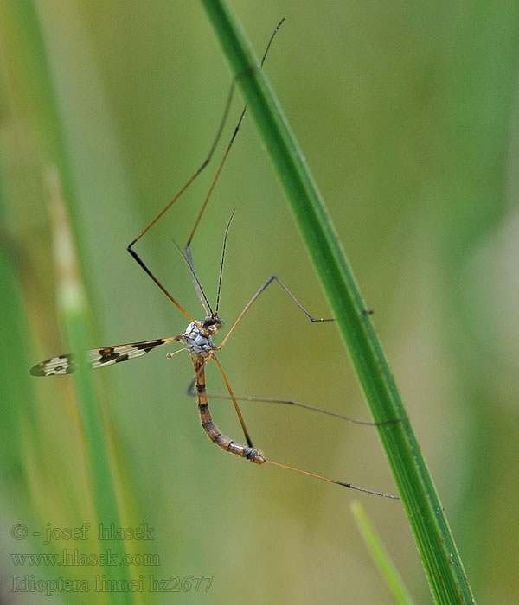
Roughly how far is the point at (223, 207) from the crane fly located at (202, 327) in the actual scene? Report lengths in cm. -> 0.7cm.
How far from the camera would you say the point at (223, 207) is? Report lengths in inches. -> 2.0in.
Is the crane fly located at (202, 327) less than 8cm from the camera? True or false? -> True.
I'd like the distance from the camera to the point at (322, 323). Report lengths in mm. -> 62mm.
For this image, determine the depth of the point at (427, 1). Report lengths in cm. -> 5.4cm.
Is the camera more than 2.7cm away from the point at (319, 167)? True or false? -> True.
